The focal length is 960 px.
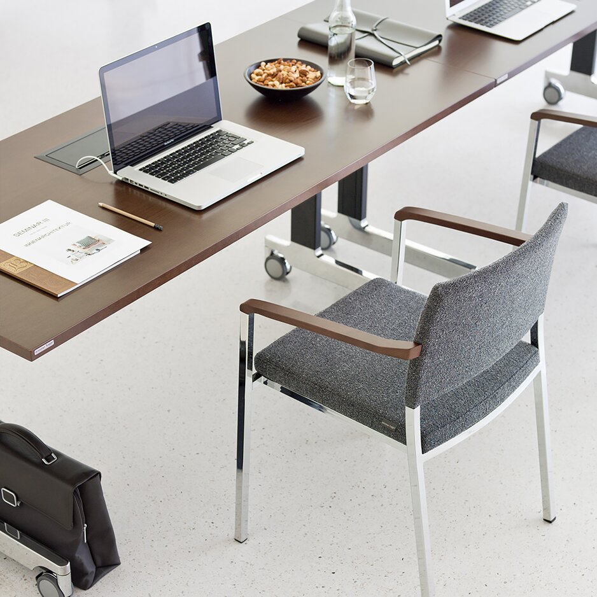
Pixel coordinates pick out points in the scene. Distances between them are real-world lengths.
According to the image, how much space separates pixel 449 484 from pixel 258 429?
52 centimetres

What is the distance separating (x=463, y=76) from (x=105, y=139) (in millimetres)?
982

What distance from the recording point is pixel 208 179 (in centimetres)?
210

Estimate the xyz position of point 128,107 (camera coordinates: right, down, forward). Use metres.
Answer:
(-0.37, -0.42, 2.10)

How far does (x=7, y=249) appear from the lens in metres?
1.90

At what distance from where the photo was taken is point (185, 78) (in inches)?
86.8

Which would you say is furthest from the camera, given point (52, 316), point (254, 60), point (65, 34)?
point (65, 34)

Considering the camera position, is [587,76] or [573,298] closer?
[573,298]

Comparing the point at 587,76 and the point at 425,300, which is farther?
the point at 587,76

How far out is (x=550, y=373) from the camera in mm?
2730

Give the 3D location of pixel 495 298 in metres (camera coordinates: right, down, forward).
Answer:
(0.36, 0.00, 1.75)

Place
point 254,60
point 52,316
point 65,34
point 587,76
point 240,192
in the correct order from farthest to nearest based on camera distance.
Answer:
point 65,34
point 587,76
point 254,60
point 240,192
point 52,316

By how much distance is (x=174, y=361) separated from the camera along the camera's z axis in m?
2.80

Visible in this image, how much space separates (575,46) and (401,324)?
2288mm

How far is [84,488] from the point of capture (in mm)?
1965

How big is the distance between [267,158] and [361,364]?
0.53m

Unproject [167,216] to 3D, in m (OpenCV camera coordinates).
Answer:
(-0.27, -0.17, 2.02)

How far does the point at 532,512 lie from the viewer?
7.56ft

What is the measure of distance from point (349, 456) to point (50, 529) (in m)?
0.80

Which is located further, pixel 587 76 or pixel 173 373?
pixel 587 76

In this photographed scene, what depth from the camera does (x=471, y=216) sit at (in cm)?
344

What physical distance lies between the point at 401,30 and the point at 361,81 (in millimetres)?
445

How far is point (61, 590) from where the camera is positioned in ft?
6.64
